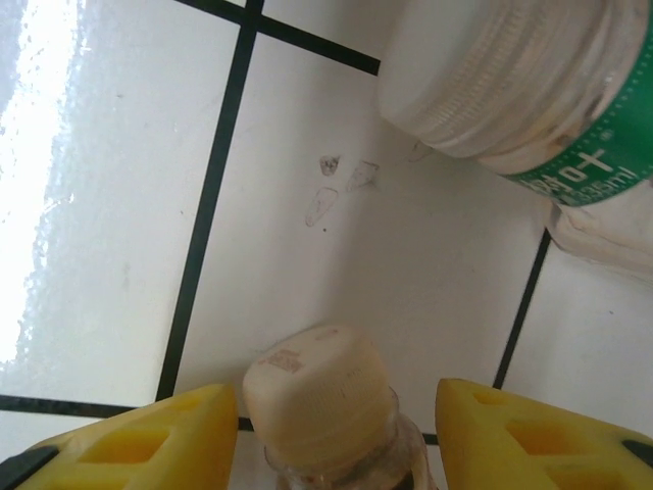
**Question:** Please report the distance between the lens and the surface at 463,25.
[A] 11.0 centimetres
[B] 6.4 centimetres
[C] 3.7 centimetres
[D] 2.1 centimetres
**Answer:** [B]

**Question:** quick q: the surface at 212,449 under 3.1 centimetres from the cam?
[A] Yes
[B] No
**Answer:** [B]

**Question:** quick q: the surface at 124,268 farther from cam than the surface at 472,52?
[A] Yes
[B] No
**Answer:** [A]

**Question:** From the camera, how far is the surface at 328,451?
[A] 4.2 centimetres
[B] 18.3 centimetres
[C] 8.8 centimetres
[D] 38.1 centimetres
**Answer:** [C]

